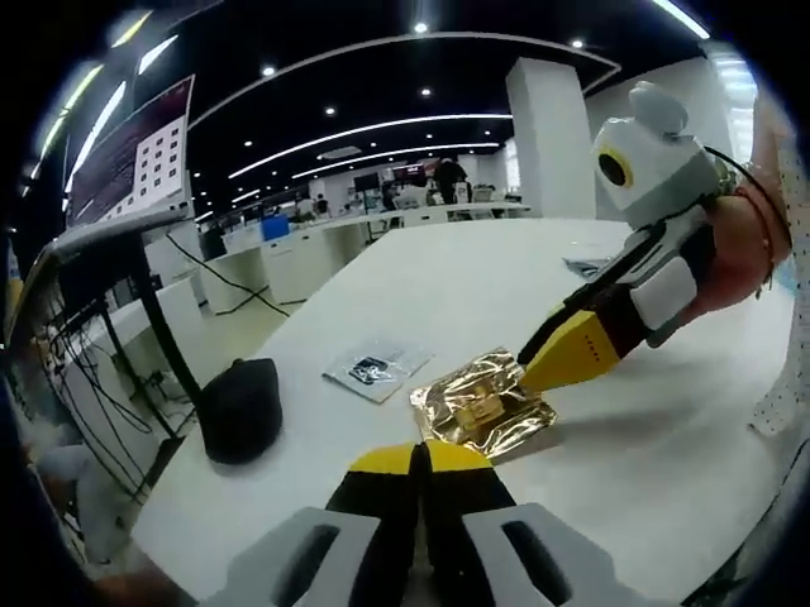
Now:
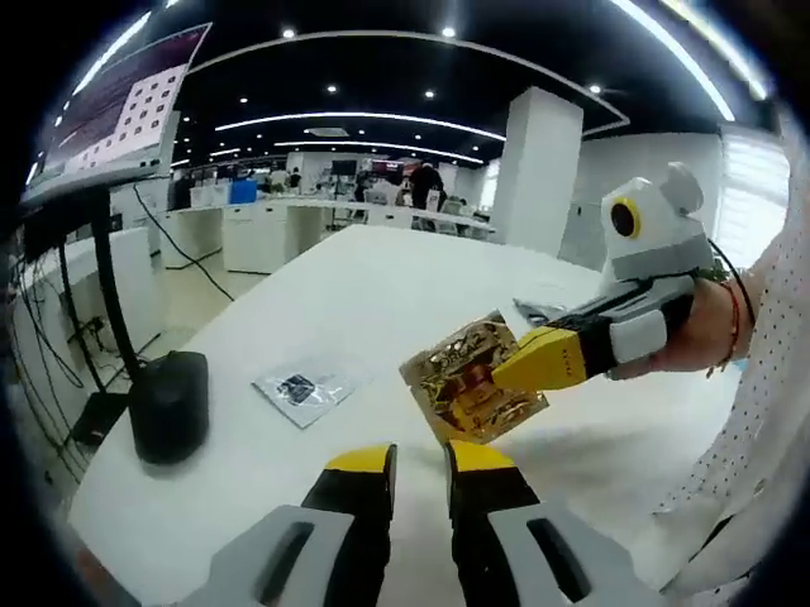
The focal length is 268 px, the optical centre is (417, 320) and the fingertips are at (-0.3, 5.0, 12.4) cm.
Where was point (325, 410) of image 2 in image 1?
[400, 383]
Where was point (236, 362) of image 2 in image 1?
[303, 360]
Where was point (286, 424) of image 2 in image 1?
[362, 402]
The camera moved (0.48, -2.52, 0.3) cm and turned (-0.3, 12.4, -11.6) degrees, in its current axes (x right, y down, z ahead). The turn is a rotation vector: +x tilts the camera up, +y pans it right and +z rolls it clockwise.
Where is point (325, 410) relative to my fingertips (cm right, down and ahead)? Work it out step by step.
In image 1: (400, 383)
Lens distortion: too large to triangulate
Estimated depth ≈ 16.1 cm
Right of the camera ≈ -5.9 cm
Down from the camera ≈ 5.8 cm
From the fingertips = (right, down, depth) - fingertips = (-5.9, 5.8, 16.1) - (-0.3, 5.0, 12.4) = (-5.6, 0.8, 3.7) cm
If I closed now, would that point be between the fingertips? no
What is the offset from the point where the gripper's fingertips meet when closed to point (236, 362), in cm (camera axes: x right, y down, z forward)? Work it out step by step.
In image 1: (303, 360)
Lens distortion: too large to triangulate
Estimated depth ≈ 18.1 cm
Right of the camera ≈ -14.8 cm
Down from the camera ≈ 3.4 cm
From the fingertips = (right, down, depth) - fingertips = (-14.8, 3.4, 18.1) - (-0.3, 5.0, 12.4) = (-14.5, -1.6, 5.7) cm
If I closed now, would that point be between the fingertips? no
